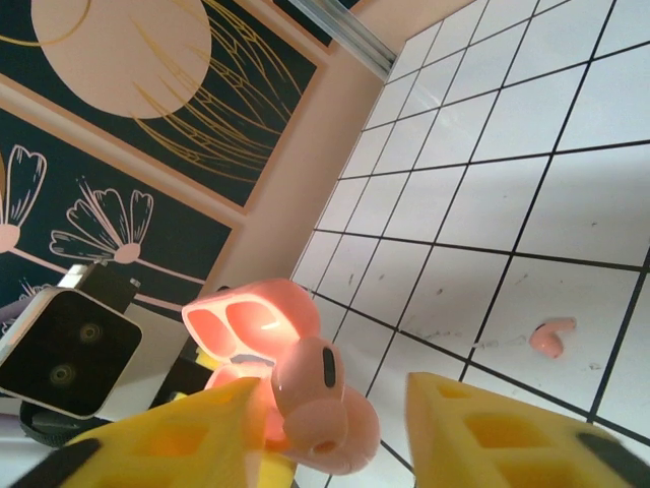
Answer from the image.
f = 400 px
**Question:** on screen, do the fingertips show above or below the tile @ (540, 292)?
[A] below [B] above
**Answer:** A

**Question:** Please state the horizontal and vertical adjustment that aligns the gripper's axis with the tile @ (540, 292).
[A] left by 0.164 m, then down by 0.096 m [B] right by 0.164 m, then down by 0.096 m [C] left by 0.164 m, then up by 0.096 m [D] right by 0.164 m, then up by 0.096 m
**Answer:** B

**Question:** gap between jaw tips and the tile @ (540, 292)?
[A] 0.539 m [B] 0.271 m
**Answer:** B

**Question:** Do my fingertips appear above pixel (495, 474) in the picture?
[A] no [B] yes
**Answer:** B

